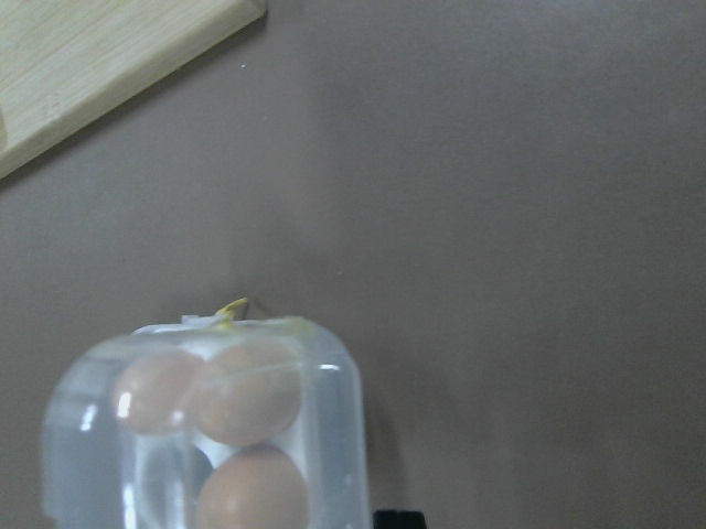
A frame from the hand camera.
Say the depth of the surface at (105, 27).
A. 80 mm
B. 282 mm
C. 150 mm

B

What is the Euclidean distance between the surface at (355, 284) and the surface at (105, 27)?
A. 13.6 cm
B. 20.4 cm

B

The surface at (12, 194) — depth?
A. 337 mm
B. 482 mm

A

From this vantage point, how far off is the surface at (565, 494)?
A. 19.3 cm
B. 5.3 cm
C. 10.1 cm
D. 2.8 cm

A

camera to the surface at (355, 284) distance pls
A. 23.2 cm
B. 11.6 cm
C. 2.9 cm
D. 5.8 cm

A

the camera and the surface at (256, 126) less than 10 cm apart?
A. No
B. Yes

A

